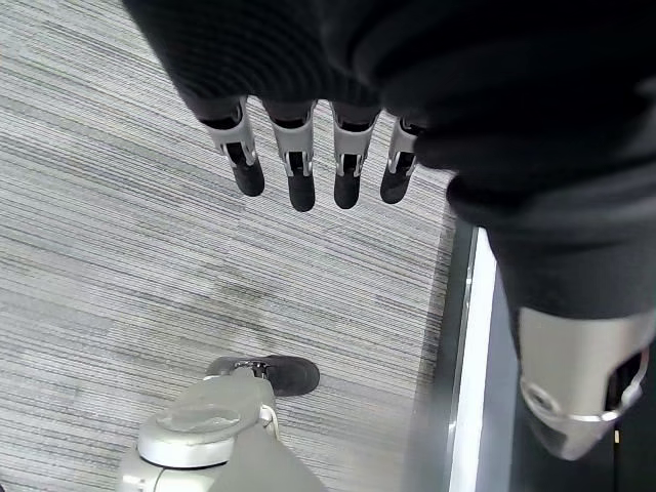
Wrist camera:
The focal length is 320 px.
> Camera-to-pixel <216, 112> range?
10.4 centimetres
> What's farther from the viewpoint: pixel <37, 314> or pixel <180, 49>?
Pixel <37, 314>
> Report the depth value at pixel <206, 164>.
55.8 centimetres
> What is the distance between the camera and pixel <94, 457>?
44.8 centimetres
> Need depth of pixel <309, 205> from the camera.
20.0 centimetres
